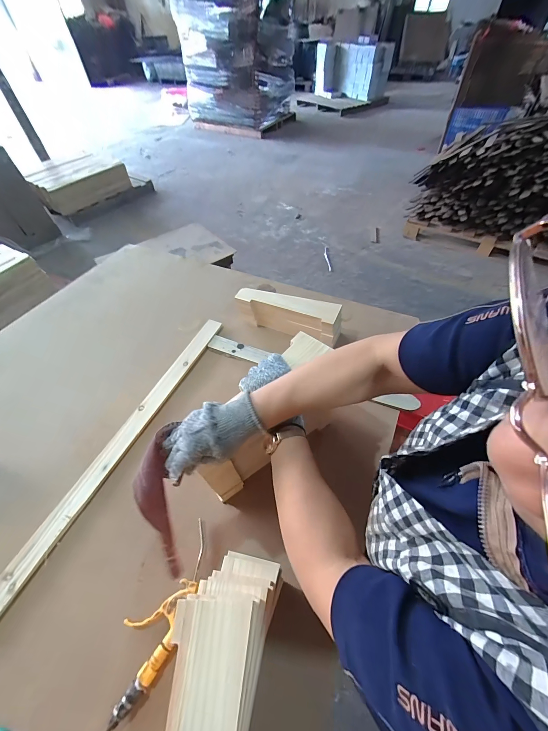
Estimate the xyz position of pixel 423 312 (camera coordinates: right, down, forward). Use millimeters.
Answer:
(1102, -389, 2085)

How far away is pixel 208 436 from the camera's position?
35.5 centimetres

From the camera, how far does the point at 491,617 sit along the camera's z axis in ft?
0.503

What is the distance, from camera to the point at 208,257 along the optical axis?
176.1cm

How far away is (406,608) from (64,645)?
2.009 feet

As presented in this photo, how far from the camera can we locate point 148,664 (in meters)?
0.444

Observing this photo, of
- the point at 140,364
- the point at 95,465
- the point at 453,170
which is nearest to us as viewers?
the point at 95,465

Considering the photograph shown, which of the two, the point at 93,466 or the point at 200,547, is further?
the point at 93,466

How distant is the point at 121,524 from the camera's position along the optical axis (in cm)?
59.3

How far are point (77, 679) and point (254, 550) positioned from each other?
1.076ft

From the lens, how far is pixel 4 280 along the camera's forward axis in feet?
4.505

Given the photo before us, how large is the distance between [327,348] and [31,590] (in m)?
0.711

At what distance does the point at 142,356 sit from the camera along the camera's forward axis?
2.802 feet

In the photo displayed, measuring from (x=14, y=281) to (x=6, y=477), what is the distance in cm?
120.4

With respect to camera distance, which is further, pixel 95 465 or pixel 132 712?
pixel 95 465

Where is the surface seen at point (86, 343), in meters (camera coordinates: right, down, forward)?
(-0.562, -0.066, 0.847)

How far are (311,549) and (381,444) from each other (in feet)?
1.374

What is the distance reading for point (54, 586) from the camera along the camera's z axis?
528 mm

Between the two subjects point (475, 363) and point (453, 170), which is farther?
point (453, 170)

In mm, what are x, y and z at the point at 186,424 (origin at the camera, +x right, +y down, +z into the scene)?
(-116, 78, 376)

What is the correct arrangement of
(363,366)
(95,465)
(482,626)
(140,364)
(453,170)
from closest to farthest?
(482,626)
(363,366)
(95,465)
(140,364)
(453,170)

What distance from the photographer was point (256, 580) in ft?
1.270

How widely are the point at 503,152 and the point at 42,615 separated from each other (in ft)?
10.040
